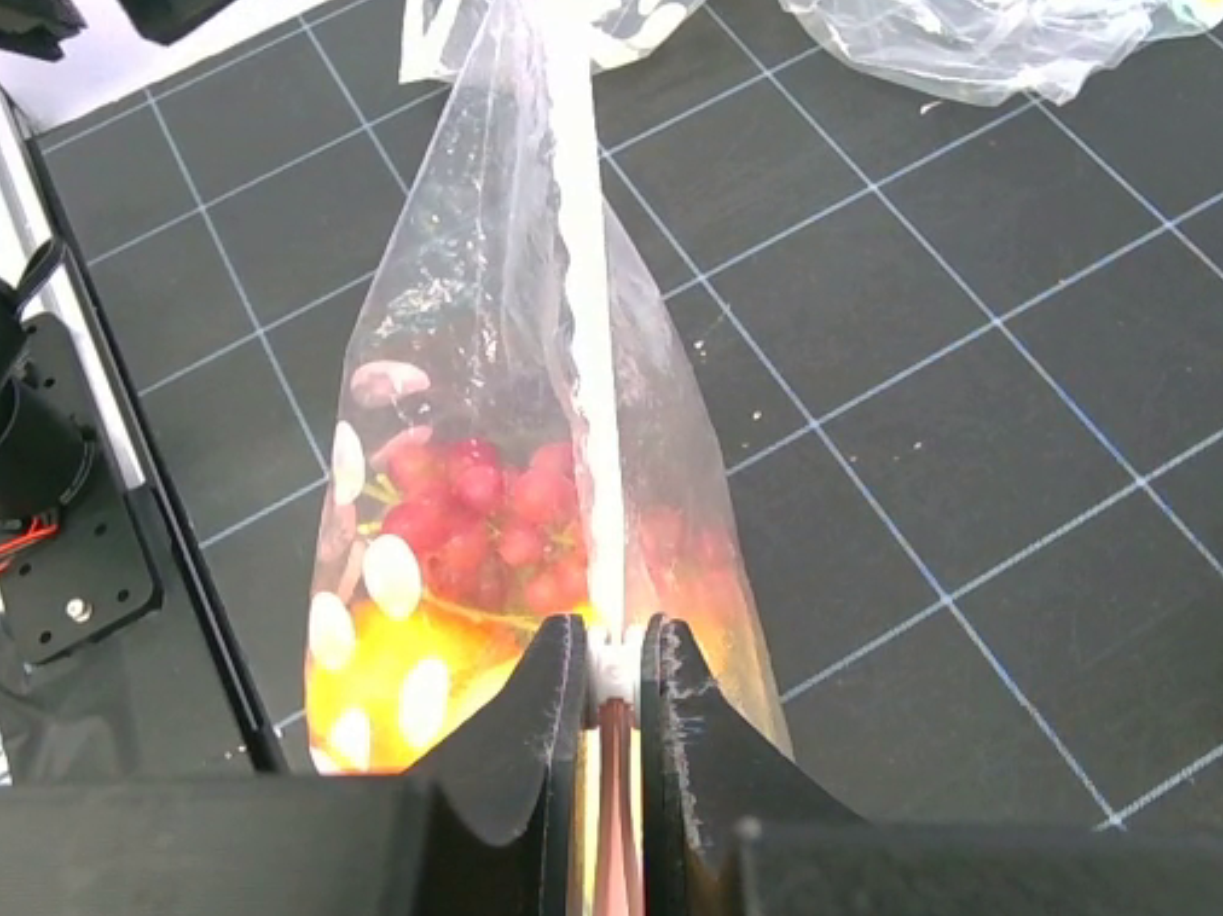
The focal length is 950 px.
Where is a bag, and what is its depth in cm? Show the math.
Location: (965, 22)
Endpoints: (803, 25), (1214, 25)
Span in the image = 1214 - 803 = 411 px
Physical span ~ 22.5 cm
Distance = focal length * physical span / span in the image = 950 * 22.5 / 411 = 52.0 cm
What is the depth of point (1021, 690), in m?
0.398
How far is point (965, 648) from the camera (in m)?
0.408
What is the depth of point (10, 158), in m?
0.580
